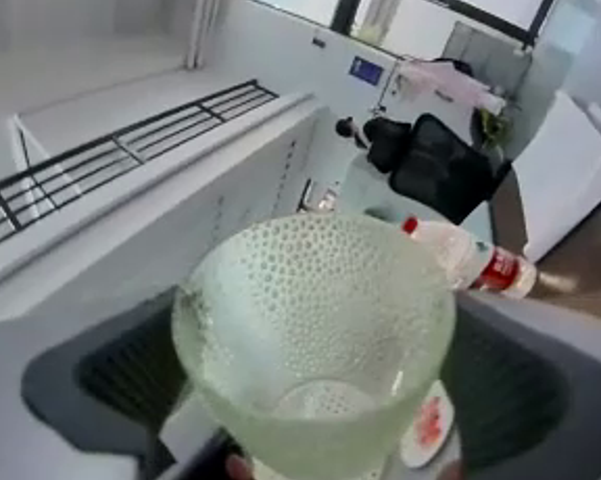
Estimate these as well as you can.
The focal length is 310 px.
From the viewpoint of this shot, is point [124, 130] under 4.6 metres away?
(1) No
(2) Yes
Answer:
(2)
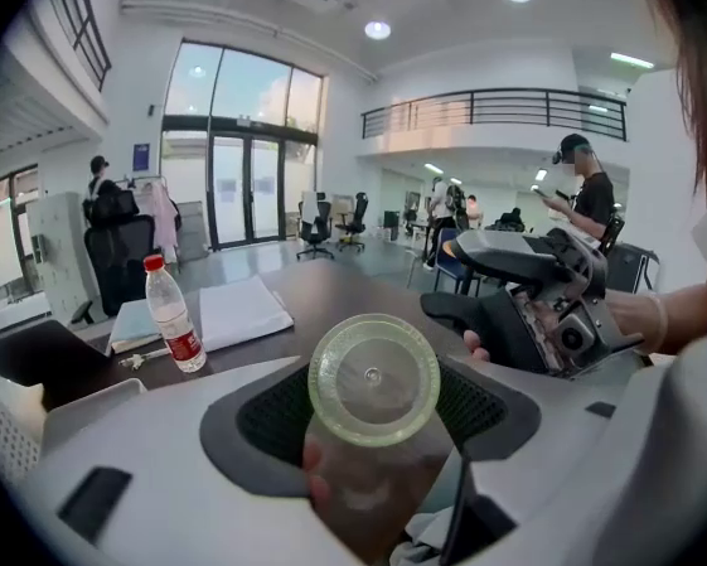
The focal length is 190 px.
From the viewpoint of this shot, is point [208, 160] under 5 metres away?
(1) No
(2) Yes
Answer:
(2)
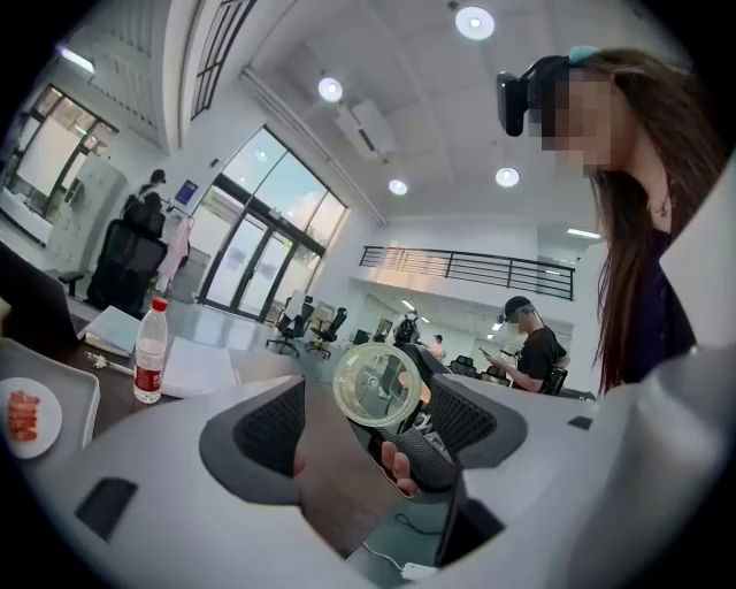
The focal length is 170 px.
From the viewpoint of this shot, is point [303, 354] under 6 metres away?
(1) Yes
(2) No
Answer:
(1)
